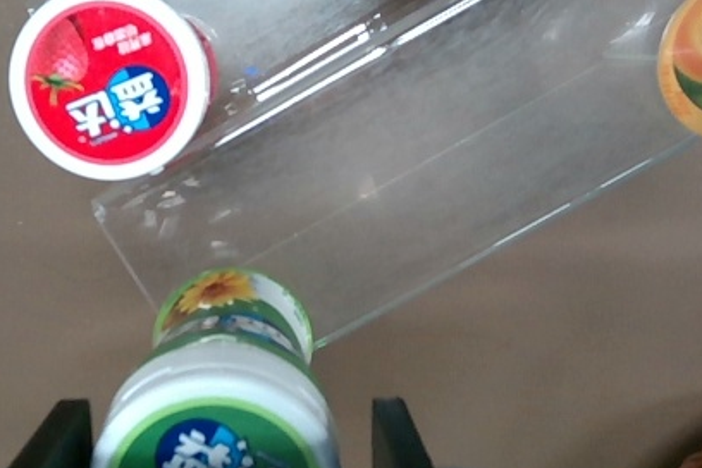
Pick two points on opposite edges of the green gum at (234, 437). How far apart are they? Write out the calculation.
Real span ≈ 5.0 cm
Endpoints: (98, 437), (336, 437)
Span in the image = 336 - 98 = 238 px
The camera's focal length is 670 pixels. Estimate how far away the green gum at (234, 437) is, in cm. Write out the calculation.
Depth = focal length · real span / span in the image = 670 · 5.0 / 238 = 14.1 cm
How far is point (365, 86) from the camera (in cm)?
20.9
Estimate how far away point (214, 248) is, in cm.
21.6
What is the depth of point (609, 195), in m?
0.365
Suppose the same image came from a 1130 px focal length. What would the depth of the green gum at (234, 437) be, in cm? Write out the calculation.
Depth = focal length · real span / span in the image = 1130 · 5.0 / 238 = 23.7 cm
